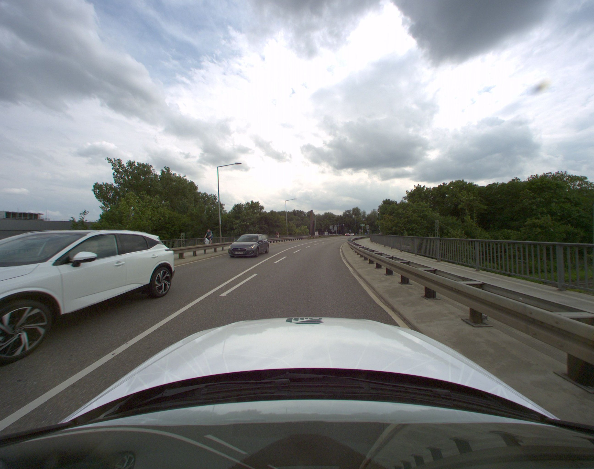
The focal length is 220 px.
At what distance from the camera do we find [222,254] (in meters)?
14.8

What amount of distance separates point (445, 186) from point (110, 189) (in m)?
102

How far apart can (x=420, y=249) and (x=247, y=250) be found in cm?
973

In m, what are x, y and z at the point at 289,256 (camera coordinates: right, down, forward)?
(-0.78, 1.46, 14.19)

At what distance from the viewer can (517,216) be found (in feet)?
187

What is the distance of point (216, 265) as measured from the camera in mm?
10414

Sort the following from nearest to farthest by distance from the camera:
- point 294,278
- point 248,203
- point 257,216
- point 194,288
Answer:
point 194,288 < point 294,278 < point 257,216 < point 248,203

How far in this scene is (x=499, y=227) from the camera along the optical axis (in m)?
61.1

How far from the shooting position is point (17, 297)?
107 inches

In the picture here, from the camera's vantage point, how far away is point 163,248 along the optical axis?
18.1ft

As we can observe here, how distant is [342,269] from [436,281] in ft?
16.9

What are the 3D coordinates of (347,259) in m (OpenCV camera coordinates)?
(2.61, 1.43, 12.34)

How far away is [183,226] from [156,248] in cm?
5500

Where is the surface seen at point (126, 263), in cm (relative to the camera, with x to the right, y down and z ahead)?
(-340, 57, 432)

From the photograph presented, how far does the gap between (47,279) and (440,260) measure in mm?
11405

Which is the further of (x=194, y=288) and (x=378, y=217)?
(x=378, y=217)

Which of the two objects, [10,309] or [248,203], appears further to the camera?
[248,203]

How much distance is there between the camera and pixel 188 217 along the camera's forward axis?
52.7m

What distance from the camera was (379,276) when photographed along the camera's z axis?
711 centimetres

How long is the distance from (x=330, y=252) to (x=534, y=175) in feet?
285

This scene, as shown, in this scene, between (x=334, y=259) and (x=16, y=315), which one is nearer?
(x=16, y=315)

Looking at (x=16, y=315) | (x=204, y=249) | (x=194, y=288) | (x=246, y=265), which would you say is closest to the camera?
(x=16, y=315)

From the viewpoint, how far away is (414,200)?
239 ft
